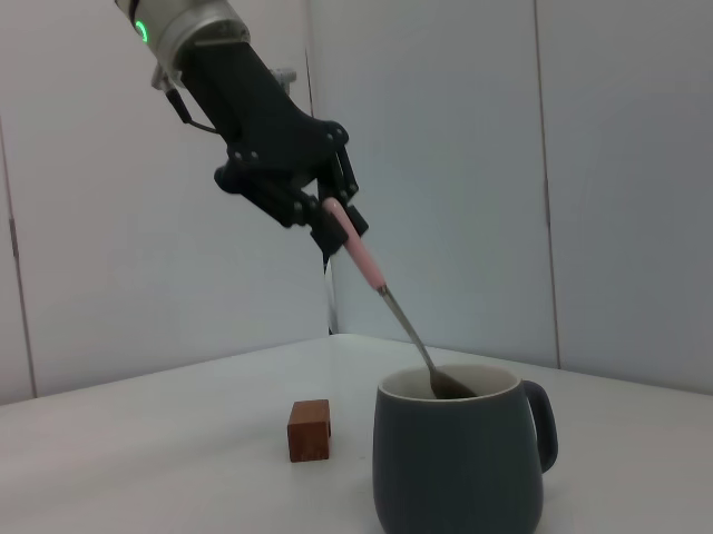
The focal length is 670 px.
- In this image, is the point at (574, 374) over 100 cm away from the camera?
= nope
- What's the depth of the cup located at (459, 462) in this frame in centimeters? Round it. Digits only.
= 32
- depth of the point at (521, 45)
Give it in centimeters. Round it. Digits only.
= 69
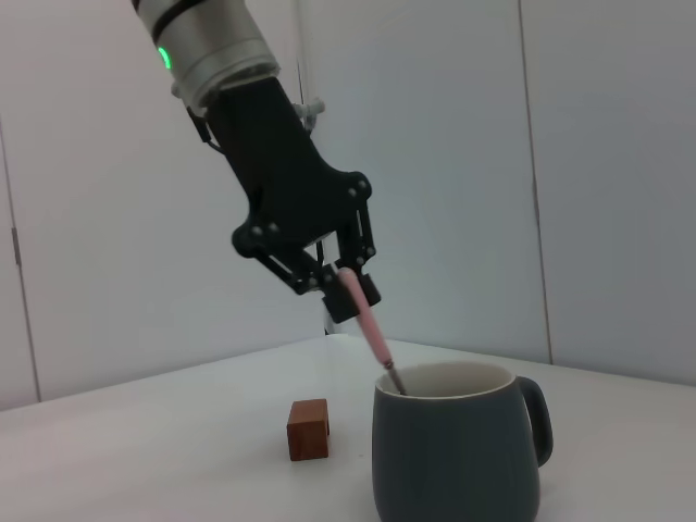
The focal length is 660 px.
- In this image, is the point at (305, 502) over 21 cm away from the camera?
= yep
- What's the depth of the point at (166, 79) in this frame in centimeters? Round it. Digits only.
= 87
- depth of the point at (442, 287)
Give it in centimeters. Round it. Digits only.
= 83
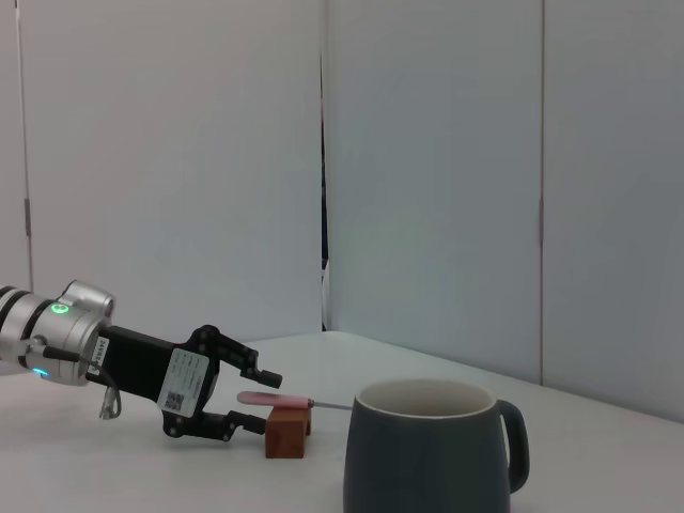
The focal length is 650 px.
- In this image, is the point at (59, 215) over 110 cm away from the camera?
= nope
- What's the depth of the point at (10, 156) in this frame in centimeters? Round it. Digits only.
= 76
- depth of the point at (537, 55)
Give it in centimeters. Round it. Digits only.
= 67
